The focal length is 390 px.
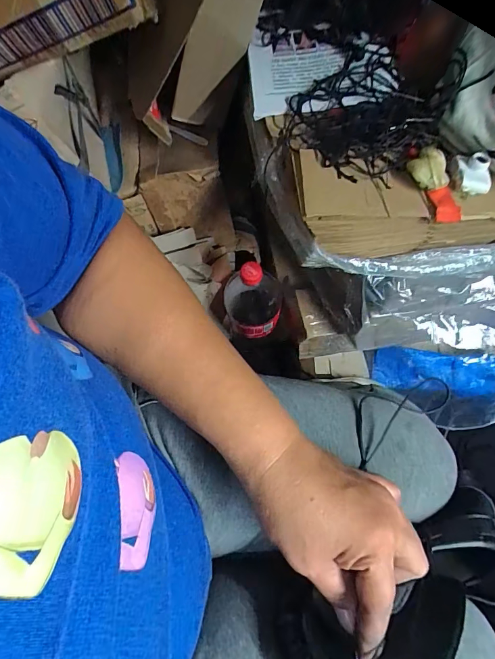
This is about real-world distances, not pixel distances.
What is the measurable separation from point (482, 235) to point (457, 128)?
11.0 cm

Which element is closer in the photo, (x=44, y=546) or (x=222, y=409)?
(x=44, y=546)

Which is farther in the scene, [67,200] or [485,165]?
[485,165]

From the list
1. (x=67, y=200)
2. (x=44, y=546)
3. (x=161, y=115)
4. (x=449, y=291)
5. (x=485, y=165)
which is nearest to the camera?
(x=44, y=546)

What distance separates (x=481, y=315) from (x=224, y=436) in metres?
0.329

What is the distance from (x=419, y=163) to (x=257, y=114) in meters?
0.174

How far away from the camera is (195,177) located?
503 millimetres

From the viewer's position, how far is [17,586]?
115 millimetres

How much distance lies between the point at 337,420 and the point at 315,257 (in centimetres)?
16.8

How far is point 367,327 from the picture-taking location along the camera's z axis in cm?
54.0

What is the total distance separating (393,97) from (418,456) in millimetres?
353

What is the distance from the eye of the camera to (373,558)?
0.696 feet

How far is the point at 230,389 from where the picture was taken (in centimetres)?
23.4

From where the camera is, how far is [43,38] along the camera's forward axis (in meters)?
0.367

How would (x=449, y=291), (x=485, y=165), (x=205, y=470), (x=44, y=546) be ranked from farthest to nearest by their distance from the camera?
(x=449, y=291) → (x=485, y=165) → (x=205, y=470) → (x=44, y=546)

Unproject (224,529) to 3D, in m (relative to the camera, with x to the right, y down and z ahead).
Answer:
(-0.017, 0.151, 0.292)

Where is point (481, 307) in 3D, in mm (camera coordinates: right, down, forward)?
(250, -23, 414)

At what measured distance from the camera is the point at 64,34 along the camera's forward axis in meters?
0.373

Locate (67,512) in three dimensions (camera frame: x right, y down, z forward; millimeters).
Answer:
(-65, 66, 140)

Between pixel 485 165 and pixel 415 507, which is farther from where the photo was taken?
pixel 485 165

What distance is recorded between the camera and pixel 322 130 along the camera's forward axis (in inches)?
15.58

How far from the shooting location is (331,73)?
1.362ft

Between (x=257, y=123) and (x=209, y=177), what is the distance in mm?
105
